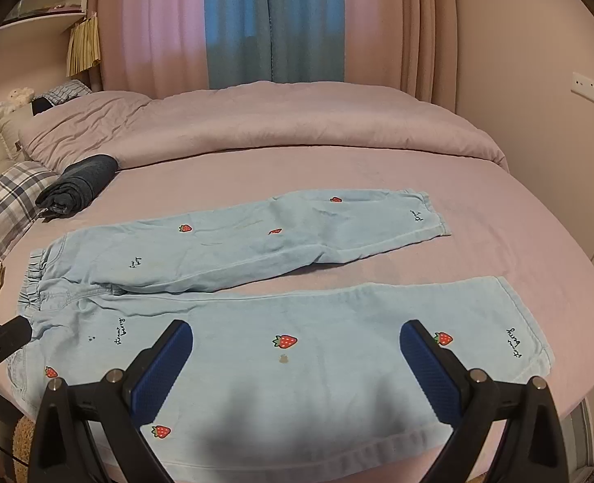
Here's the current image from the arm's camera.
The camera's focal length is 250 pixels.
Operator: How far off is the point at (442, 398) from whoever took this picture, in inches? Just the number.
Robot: 2.4
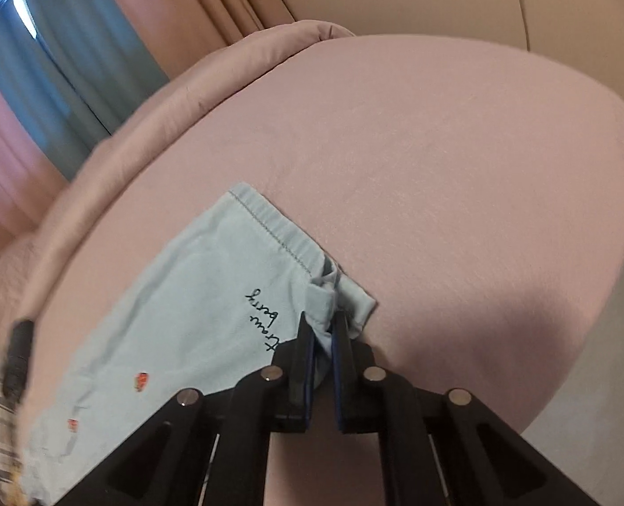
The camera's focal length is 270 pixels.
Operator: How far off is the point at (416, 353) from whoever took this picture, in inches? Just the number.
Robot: 4.0
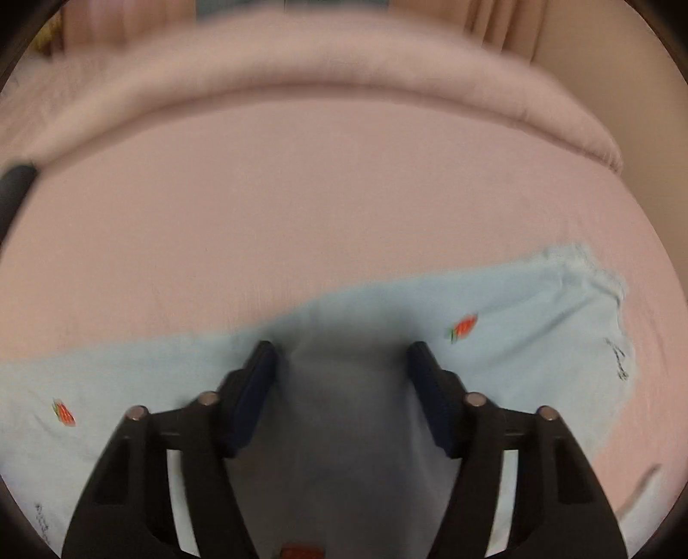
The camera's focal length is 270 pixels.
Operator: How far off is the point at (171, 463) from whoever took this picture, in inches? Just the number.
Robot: 2.9
